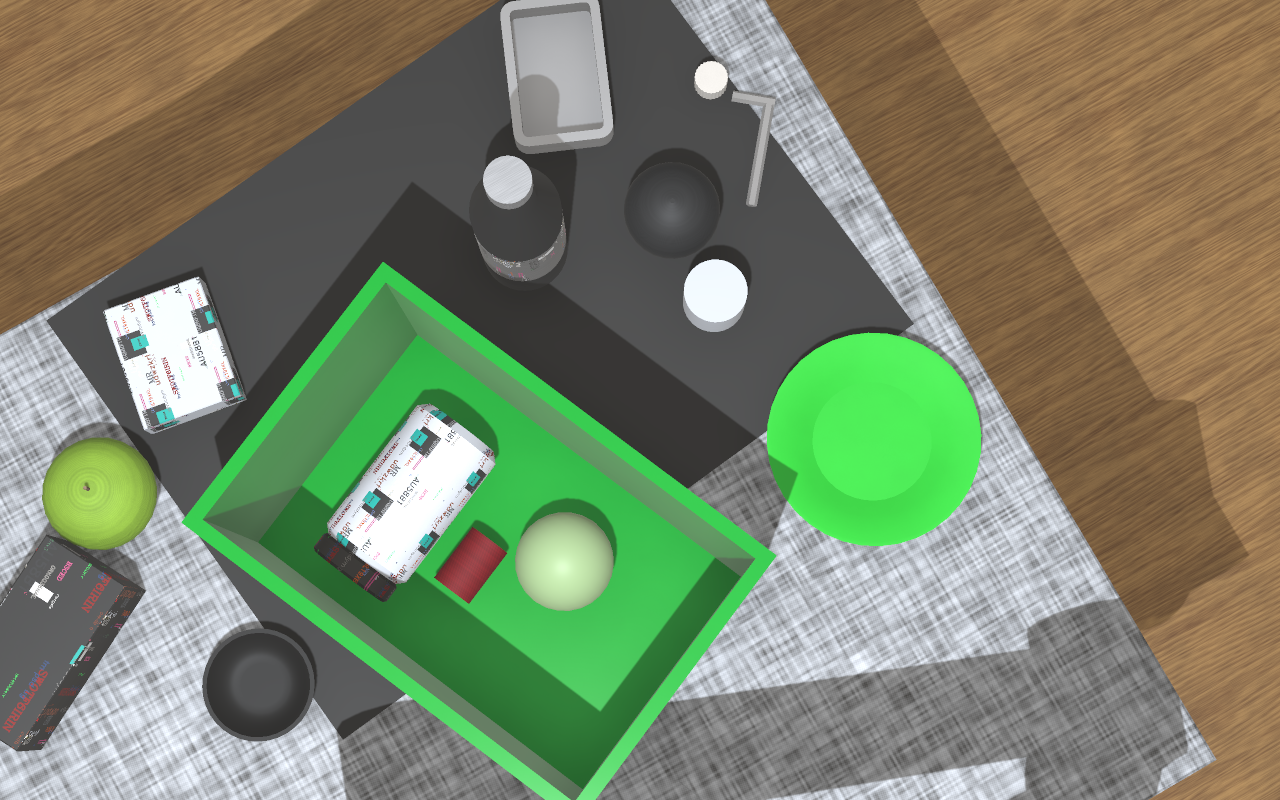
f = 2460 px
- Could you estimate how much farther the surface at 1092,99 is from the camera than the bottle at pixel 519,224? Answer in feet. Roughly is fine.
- 3 ft.
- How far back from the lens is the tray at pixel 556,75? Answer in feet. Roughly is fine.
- 6 ft.
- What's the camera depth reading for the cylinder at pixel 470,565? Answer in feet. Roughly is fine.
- 5 ft.
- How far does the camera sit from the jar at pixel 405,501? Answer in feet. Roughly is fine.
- 5 ft.
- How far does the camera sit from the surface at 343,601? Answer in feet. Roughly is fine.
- 6 ft.
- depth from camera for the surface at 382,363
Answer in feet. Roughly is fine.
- 5 ft.
